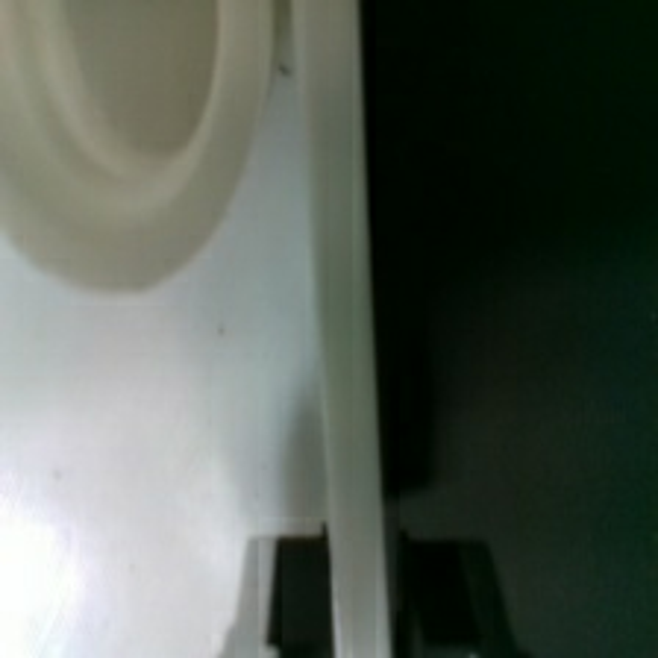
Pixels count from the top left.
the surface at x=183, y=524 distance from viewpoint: 9 centimeters
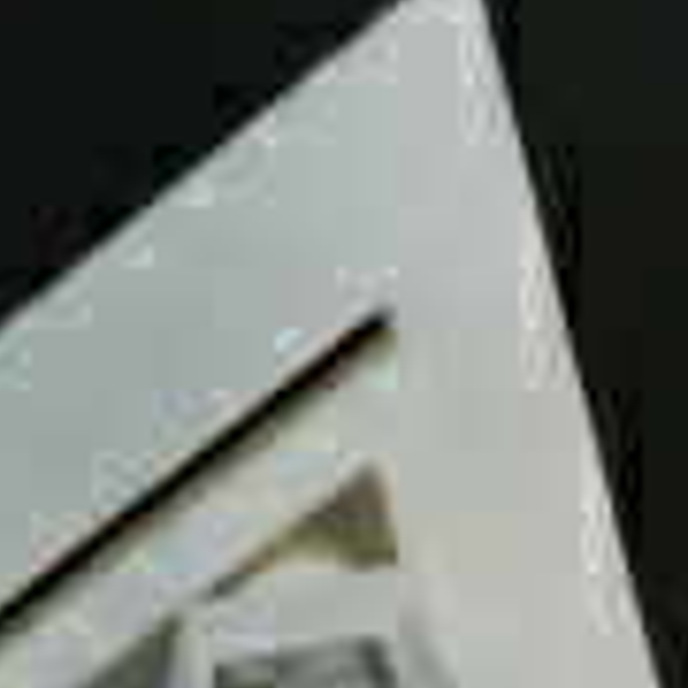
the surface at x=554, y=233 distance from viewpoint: 19 centimeters
